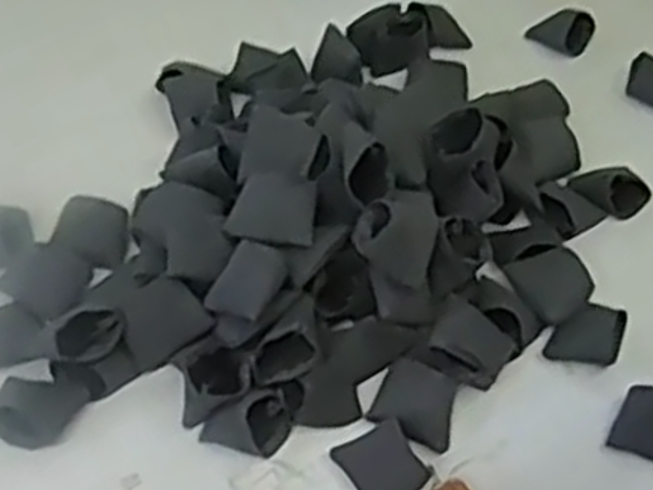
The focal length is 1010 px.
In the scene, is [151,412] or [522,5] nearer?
[151,412]

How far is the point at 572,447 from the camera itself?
0.495m

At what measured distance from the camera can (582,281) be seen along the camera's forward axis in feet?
1.744

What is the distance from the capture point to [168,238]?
1.680 ft

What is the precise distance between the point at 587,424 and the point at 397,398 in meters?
0.097

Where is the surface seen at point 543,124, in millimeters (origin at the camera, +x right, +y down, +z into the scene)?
(130, -72, 599)

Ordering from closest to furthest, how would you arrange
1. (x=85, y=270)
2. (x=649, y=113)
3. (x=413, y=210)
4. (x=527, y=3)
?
1. (x=413, y=210)
2. (x=85, y=270)
3. (x=649, y=113)
4. (x=527, y=3)

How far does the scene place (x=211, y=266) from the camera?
1.652 ft

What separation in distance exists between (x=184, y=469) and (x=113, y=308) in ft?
0.278

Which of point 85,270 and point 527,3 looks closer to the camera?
point 85,270

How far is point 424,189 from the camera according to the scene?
0.521 m

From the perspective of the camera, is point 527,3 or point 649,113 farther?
point 527,3

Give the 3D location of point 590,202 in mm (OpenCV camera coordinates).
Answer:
(154, -25, 583)

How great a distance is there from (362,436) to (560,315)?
12.5 cm

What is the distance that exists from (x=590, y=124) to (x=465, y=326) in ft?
0.688

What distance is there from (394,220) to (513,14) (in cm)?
29.7

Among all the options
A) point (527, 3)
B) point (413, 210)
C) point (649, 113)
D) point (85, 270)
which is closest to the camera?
point (413, 210)

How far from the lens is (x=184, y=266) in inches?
19.84

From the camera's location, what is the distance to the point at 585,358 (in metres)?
0.523

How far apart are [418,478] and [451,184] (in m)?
0.155

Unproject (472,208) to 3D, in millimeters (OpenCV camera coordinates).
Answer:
(75, -19, 519)

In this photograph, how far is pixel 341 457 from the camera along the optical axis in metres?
0.484

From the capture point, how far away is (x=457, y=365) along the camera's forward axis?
1.631ft
